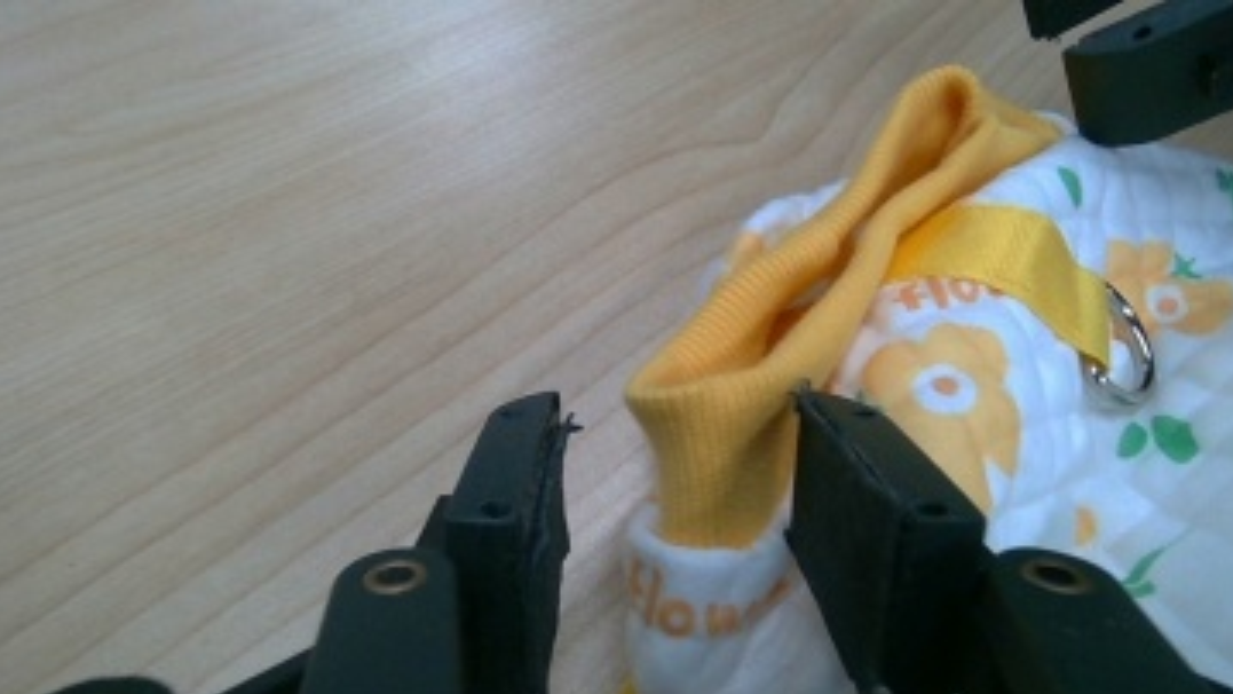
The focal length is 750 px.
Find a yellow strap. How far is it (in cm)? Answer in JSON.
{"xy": [997, 249], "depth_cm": 12.2}
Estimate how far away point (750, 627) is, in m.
0.101
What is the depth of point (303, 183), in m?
0.183
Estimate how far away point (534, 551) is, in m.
0.076
